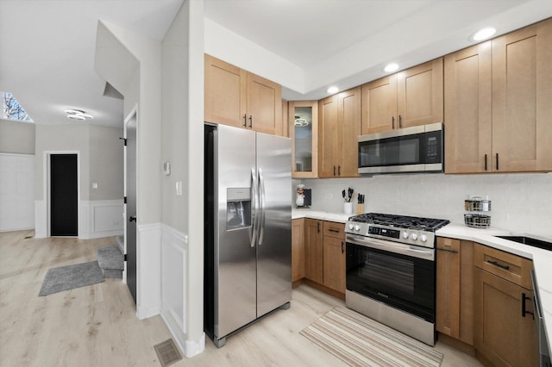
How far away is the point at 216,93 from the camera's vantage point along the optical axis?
2.16 meters

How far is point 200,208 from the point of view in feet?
6.22

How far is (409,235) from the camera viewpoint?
6.83ft

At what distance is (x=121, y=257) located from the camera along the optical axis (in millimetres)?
4176

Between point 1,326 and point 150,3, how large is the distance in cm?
320

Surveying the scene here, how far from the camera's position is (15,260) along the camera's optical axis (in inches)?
160

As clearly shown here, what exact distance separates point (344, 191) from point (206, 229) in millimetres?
1888

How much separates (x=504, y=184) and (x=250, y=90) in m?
2.48

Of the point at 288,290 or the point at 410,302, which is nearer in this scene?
the point at 410,302

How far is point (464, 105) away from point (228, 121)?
2058 mm

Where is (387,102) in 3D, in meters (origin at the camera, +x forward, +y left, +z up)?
(2.54, -1.18, 0.85)

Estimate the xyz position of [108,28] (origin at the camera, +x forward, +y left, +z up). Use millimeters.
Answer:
(2109, 1471, 1358)

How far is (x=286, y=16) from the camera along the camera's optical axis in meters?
2.14

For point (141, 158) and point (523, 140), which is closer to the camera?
point (523, 140)

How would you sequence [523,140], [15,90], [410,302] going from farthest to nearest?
[15,90] > [410,302] > [523,140]

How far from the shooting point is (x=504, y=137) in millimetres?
1860

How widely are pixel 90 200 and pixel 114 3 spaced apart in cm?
526

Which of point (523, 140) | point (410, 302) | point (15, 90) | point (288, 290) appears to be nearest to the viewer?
point (523, 140)

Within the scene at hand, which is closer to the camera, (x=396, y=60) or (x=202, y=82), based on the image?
(x=202, y=82)

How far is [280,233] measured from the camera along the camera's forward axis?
244 cm

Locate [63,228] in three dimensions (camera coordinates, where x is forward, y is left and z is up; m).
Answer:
(5.87, 5.19, -1.11)

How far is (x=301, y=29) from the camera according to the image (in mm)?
2316

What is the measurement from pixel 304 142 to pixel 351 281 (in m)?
1.79
